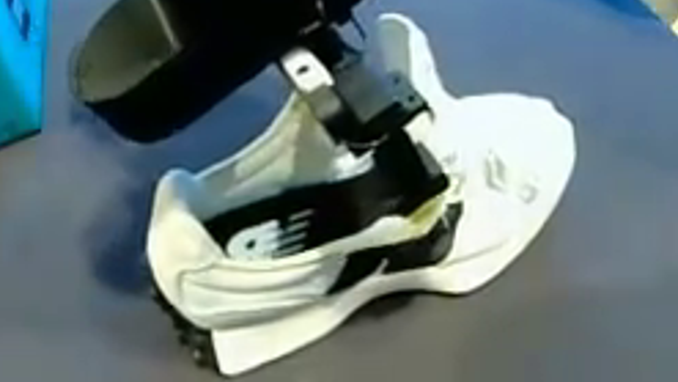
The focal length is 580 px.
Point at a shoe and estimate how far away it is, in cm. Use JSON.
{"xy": [259, 276], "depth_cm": 28.6}
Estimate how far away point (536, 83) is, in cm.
45.2
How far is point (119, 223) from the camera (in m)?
0.406
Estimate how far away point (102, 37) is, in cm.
20.7
